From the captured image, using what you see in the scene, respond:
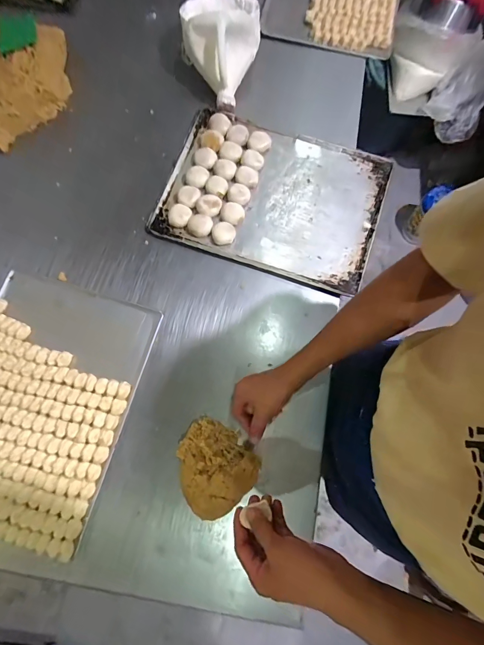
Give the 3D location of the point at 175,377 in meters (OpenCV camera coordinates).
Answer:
(-0.134, 0.111, 0.657)

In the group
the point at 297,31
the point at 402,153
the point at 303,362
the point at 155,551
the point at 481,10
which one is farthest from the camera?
the point at 402,153

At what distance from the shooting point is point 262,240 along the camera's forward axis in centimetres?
70.7

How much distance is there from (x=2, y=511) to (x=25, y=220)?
63.5 centimetres

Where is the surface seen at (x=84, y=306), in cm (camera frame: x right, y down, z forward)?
(-32.7, -3.3, 67.6)

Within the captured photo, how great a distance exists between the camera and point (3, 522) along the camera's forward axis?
56.9cm

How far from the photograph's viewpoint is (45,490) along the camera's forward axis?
1.919 ft

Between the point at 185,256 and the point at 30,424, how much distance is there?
43.9cm

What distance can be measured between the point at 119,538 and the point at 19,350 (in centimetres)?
40.3

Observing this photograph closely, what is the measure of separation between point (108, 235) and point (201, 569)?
750 mm

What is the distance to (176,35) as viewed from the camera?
0.911 m

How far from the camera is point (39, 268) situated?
32.40 inches

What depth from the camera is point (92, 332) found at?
0.669 m

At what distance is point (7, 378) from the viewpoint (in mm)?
631

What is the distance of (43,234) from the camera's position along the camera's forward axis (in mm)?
813

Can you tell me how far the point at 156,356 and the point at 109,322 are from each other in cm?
12.1

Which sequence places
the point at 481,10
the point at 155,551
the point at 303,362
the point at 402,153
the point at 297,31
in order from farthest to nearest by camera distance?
the point at 402,153, the point at 481,10, the point at 297,31, the point at 155,551, the point at 303,362

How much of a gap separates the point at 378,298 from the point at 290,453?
33.7 centimetres

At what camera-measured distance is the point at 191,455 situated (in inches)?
22.19

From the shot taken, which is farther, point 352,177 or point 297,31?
point 297,31

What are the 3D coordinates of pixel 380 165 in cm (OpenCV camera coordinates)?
(31.8, -35.9, 74.9)

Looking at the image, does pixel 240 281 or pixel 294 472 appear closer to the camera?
pixel 294 472

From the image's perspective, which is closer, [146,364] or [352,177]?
[146,364]
